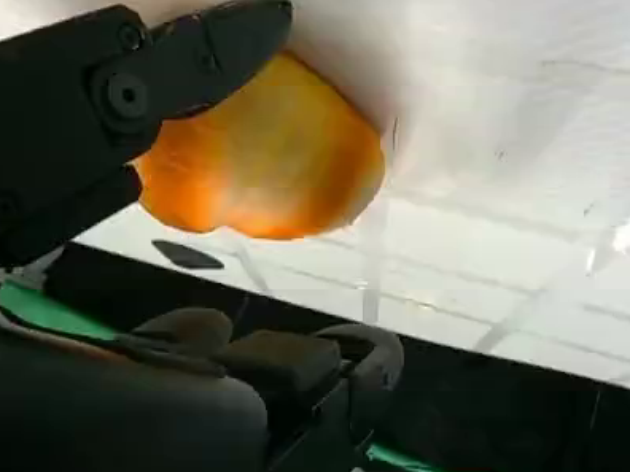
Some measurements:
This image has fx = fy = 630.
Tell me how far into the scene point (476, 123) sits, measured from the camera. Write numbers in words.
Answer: seventeen centimetres
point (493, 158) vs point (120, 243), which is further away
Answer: point (120, 243)
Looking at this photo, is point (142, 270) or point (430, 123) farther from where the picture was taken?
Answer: point (142, 270)
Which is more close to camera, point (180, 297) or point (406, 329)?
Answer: point (406, 329)
